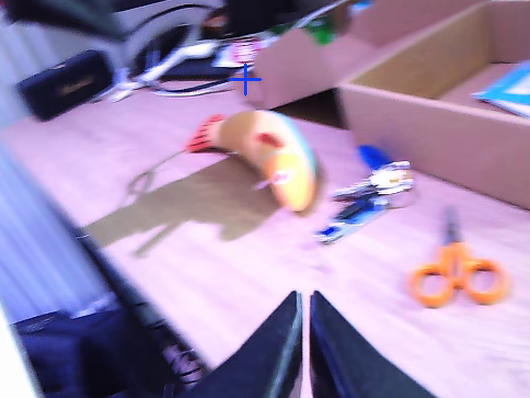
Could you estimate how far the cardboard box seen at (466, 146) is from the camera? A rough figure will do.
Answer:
34 cm, roughly.
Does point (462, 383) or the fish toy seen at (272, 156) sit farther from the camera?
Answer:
That would be the fish toy seen at (272, 156).
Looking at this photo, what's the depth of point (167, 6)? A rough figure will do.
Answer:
Close to 106 cm.
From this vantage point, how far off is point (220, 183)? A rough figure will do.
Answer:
Looks like 51 cm.
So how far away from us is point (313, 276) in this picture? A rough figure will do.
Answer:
Looks like 35 cm.
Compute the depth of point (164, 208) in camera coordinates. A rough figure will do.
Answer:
Roughly 51 cm.
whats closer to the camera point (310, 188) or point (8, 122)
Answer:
Point (310, 188), I think.
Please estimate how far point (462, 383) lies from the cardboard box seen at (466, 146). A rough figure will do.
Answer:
It's about 17 cm.
